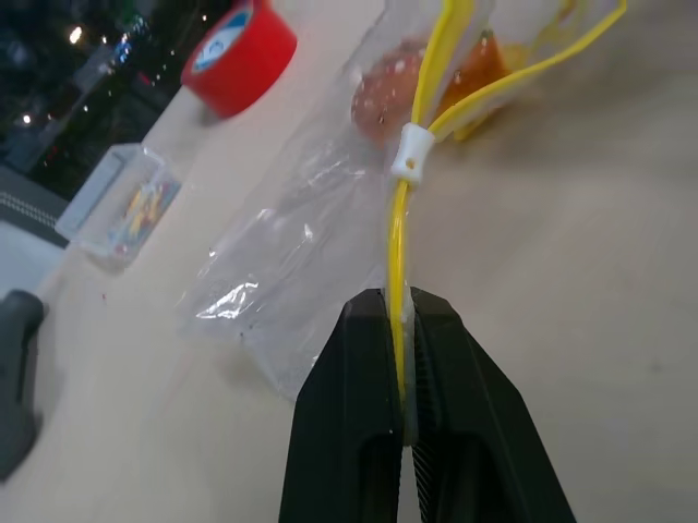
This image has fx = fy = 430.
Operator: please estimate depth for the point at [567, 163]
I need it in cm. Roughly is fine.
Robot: 15
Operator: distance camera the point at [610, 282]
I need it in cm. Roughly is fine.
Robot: 13
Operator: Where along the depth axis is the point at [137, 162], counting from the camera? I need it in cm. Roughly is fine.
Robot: 40
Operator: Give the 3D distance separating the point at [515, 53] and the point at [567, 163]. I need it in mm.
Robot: 70
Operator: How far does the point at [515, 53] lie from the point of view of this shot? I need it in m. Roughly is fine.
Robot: 0.19
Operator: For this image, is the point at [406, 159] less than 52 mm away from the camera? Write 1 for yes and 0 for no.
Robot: 0
